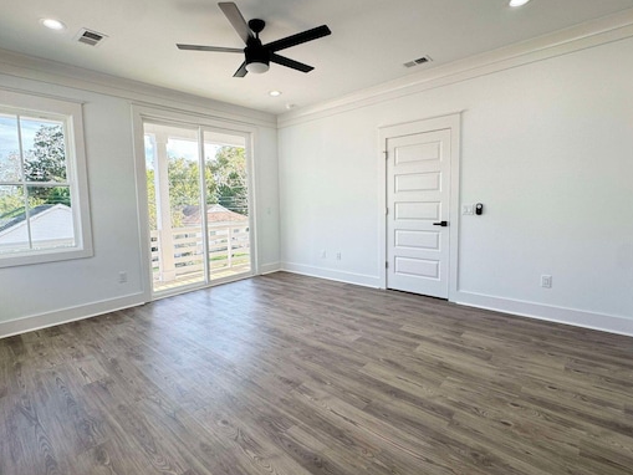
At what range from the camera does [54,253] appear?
3.32m

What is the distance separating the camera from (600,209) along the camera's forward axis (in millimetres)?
3164

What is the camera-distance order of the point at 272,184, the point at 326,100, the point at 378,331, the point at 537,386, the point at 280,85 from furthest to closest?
the point at 272,184, the point at 326,100, the point at 280,85, the point at 378,331, the point at 537,386

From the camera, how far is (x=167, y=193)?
4.89 metres

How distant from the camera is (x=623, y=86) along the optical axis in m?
2.98

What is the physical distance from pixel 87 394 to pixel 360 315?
8.37ft

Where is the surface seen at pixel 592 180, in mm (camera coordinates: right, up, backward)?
(2517, 529, -3173)

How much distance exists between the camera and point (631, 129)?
2981 millimetres

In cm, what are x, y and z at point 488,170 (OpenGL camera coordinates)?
(187, 74, -371)

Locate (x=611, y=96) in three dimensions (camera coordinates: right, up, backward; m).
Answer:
(2.58, 1.25, -3.03)

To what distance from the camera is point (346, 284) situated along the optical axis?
16.5 feet

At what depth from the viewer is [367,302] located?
13.5ft

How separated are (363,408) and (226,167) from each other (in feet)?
13.7

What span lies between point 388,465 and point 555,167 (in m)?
3.15

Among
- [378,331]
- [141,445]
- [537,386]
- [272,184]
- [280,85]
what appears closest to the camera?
[141,445]

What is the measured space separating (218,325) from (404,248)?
2585 mm

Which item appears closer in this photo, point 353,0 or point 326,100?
point 353,0

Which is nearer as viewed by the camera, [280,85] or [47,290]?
[47,290]

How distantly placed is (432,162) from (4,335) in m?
5.00

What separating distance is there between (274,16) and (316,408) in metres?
2.91

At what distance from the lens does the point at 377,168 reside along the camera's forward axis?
4580 mm

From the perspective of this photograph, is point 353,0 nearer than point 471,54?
Yes

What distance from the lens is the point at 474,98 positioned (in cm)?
372
